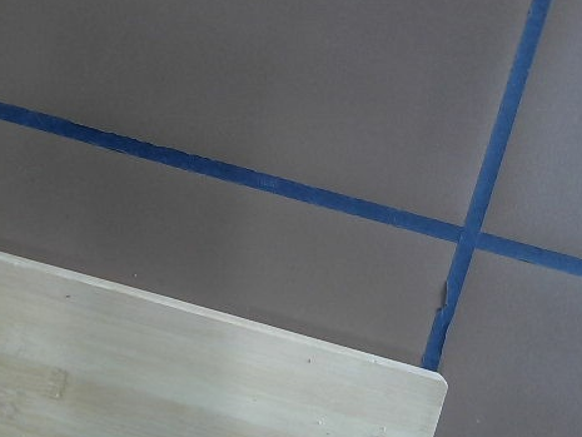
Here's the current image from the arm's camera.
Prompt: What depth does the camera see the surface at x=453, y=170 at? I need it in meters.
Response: 0.338

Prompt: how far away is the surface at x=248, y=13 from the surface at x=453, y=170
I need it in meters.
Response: 0.149

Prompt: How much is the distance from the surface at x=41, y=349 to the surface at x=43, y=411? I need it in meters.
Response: 0.036

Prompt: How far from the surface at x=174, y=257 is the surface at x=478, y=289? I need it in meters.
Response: 0.180

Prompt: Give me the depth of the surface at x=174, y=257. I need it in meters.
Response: 0.338

